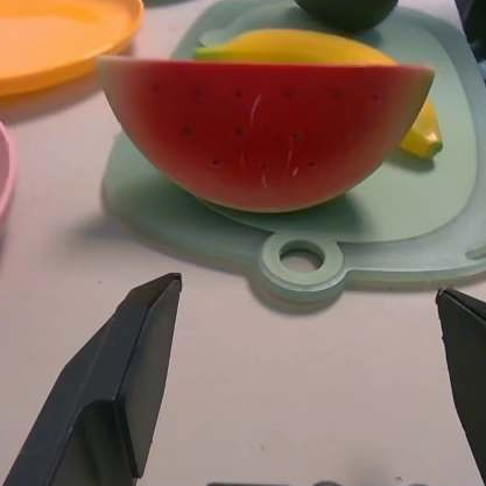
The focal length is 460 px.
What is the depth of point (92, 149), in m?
0.257
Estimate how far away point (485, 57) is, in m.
2.165
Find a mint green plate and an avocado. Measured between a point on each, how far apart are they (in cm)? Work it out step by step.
Mint green plate: at (439, 222), depth ≈ 21.7 cm
Avocado: at (352, 12), depth ≈ 35.2 cm
Difference in the image plane ≈ 17.8 cm
Depth difference = 35.2 − 21.7 = 13.5 cm
Distance = √(difference in the image plane² + depth difference²) = √(17.8² + 13.5²) = 22.3 cm
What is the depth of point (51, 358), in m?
0.170
